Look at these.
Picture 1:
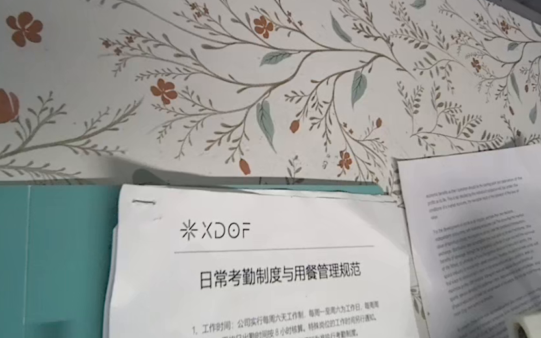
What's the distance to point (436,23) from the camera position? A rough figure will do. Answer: 419 mm
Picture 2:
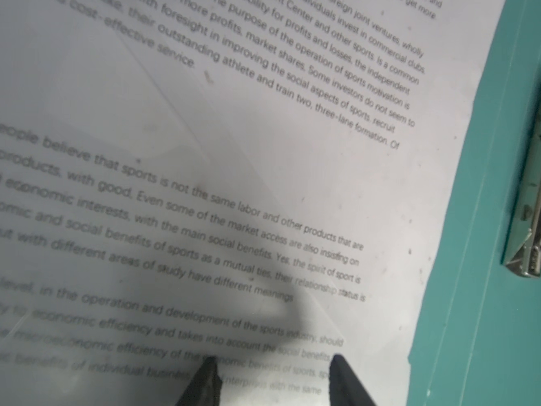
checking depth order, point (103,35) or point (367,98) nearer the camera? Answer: point (103,35)
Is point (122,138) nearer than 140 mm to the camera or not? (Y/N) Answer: Y
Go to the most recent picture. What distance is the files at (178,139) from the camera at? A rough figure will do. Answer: 91 mm
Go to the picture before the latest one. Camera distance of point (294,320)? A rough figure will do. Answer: 268 mm
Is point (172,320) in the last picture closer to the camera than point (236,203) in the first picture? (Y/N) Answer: Y
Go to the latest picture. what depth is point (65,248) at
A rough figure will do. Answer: 81 mm
